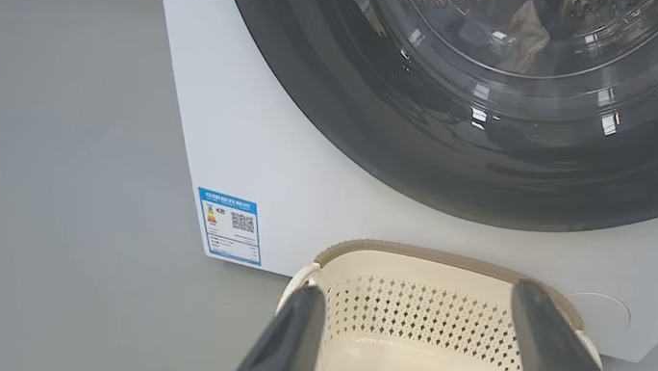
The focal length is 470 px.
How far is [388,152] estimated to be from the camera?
0.39 metres

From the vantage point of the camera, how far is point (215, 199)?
1.766ft

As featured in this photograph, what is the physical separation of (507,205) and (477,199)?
0.084 feet

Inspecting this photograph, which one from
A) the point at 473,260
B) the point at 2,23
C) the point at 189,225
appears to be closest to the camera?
the point at 473,260

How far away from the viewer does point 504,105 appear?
1.204 ft

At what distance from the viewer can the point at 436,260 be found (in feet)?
1.57

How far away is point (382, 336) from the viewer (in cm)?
54.2

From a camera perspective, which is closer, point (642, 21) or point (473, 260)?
point (642, 21)

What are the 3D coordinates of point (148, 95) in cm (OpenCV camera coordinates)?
(-28.4, -14.1, 83.3)

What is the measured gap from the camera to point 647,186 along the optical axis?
320 mm

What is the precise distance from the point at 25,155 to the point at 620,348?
0.82 metres

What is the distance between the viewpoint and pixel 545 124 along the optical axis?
0.36 metres

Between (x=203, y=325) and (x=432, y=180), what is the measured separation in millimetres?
323

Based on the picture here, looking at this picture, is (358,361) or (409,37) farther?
(358,361)

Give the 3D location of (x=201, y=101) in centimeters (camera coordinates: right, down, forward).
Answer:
(-11.2, -7.4, 46.2)

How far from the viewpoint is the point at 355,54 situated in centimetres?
36.1

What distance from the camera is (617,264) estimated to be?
0.43m

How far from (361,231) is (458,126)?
180mm

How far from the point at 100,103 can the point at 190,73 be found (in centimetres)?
43.3

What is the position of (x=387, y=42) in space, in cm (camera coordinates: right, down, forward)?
(4.5, -10.9, 36.5)

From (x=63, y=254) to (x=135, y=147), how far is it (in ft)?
0.66

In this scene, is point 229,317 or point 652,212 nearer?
point 652,212

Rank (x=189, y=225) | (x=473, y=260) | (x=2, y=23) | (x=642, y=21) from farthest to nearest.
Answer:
(x=2, y=23) → (x=189, y=225) → (x=473, y=260) → (x=642, y=21)
